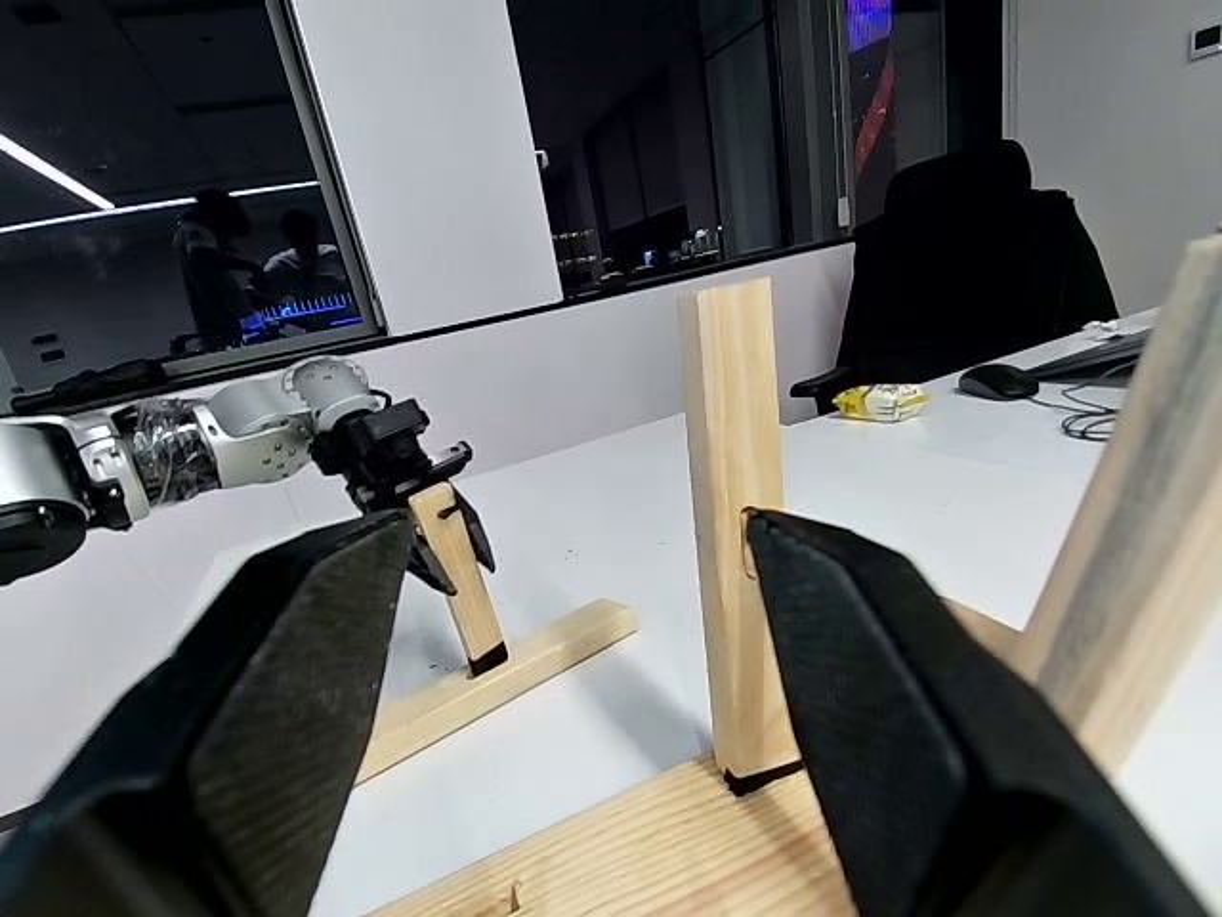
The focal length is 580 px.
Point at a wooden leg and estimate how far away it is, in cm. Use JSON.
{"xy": [722, 323], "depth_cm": 23.0}
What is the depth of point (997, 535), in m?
0.446
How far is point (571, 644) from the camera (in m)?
0.399
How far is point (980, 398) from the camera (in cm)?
77.7
